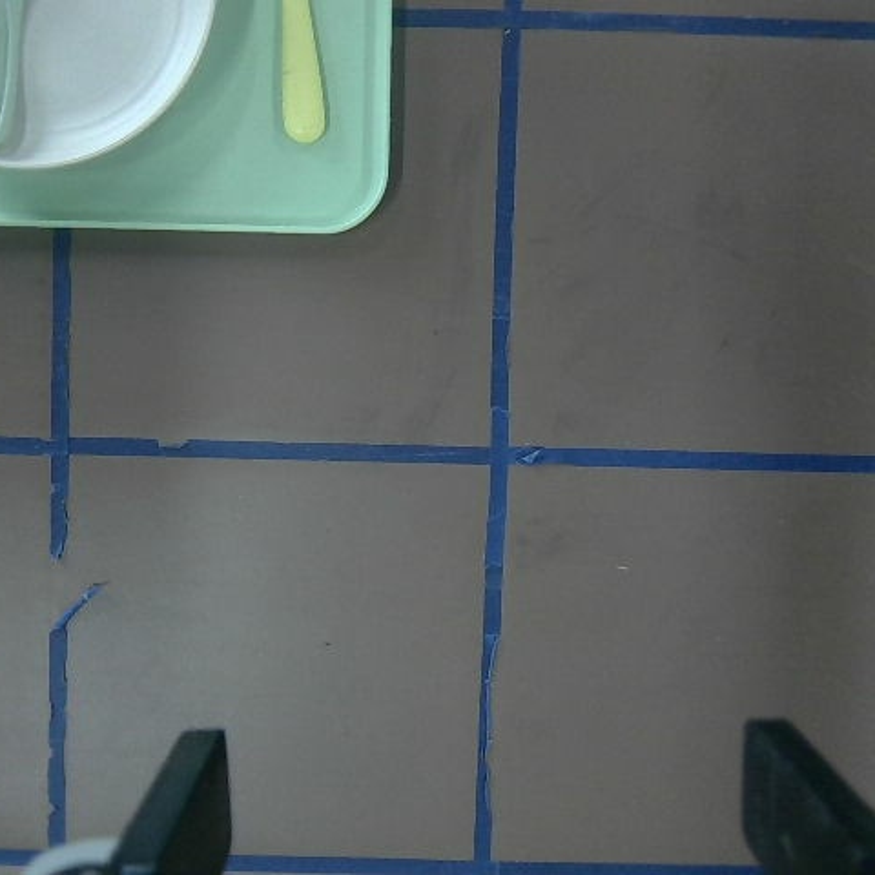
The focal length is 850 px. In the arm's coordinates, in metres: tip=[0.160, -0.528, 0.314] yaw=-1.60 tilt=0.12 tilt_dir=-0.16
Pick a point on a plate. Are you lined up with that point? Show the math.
Plate: pixel (108, 64)
Where the gripper would land: (436, 549)
Error right in the image ≈ -0.171 m
Error up in the image ≈ 0.265 m
Image right, in the arm's axes = (cos(yaw), sin(yaw)) = (cos(-1.60), sin(-1.60)) = (-0.029, -1.000)
Image up, in the arm's axes = (-sin(yaw), cos(yaw)) = (1.000, -0.029)
Move = error right × image right + error up × image up = -0.171 × (-0.029, -1.000) + 0.265 × (1.000, -0.029) = (0.270, 0.163) m
Target = tip + move = (0.160, -0.528) + (0.270, 0.163) = (0.430, -0.365) m
Length of the move = √(0.270² + 0.163²) = 0.315 m
Lined up (within 0.02 m)? 0.315 ≥ 0.02, so no
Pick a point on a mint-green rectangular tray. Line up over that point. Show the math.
Mint-green rectangular tray: pixel (217, 164)
Where the gripper would land: (436, 549)
Error right in the image ≈ -0.115 m
Error up in the image ≈ 0.212 m
Image right, in the arm's axes = (cos(yaw), sin(yaw)) = (cos(-1.60), sin(-1.60)) = (-0.029, -1.000)
Image up, in the arm's axes = (-sin(yaw), cos(yaw)) = (1.000, -0.029)
Move = error right × image right + error up × image up = -0.115 × (-0.029, -1.000) + 0.212 × (1.000, -0.029) = (0.215, 0.109) m
Target = tip + move = (0.160, -0.528) + (0.215, 0.109) = (0.375, -0.419) m
Length of the move = √(0.215² + 0.109²) = 0.241 m
Already lined up (within 0.02 m)? 0.241 ≥ 0.02, so no
